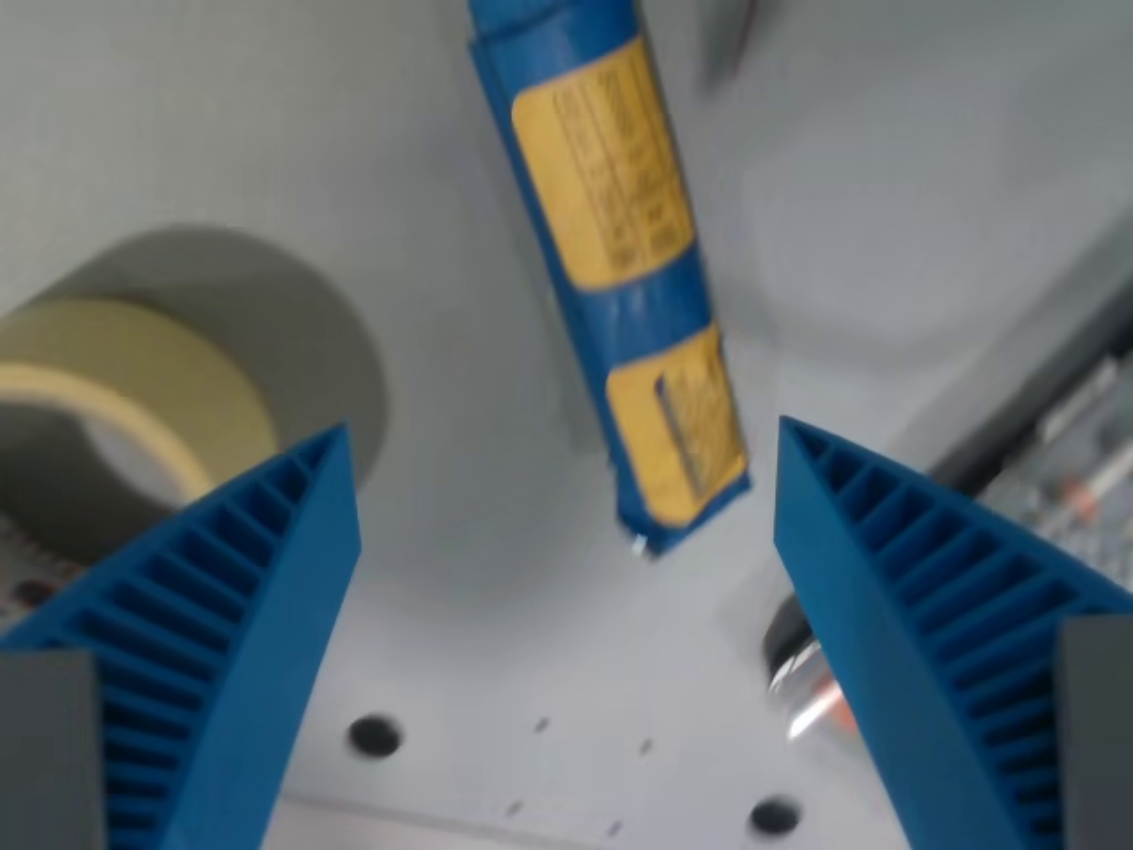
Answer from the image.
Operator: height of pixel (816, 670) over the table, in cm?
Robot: roughly 1.6 cm
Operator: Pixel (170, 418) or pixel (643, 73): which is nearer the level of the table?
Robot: pixel (643, 73)
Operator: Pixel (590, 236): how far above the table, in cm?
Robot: roughly 2.9 cm
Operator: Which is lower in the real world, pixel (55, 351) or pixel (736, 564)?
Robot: pixel (736, 564)
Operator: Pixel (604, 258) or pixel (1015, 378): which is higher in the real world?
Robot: pixel (604, 258)
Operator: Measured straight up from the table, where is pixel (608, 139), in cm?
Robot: roughly 2.9 cm
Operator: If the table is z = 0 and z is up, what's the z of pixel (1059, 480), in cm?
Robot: roughly 1.6 cm
